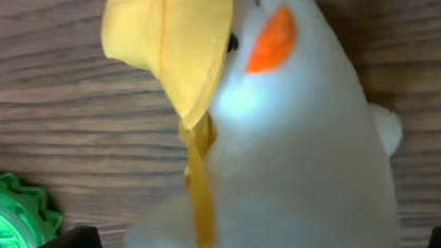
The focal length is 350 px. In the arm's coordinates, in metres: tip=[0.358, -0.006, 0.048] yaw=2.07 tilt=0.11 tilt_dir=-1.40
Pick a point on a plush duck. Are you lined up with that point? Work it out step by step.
Plush duck: pixel (283, 122)
Where the gripper would land: (258, 246)
Gap right in the picture ≈ 0.006 m
Gap up in the picture ≈ 0.036 m
Picture right, in the arm's axes = (cos(yaw), sin(yaw)) = (cos(2.07), sin(2.07)) = (-0.479, 0.878)
Picture up, in the arm's axes = (-sin(yaw), cos(yaw)) = (-0.878, -0.479)
Move = gap right * picture right + gap up * picture up = 0.006 * (-0.479, 0.878) + 0.036 * (-0.878, -0.479) = (-0.034, -0.012) m
New position = tip + move = (0.358, -0.006) + (-0.034, -0.012) = (0.324, -0.018) m
Distance to move = sqrt((-0.034)^2 + (-0.012)^2) = 0.036 m
Lined up (within 0.02 m)? 0.036 >= 0.02, so no
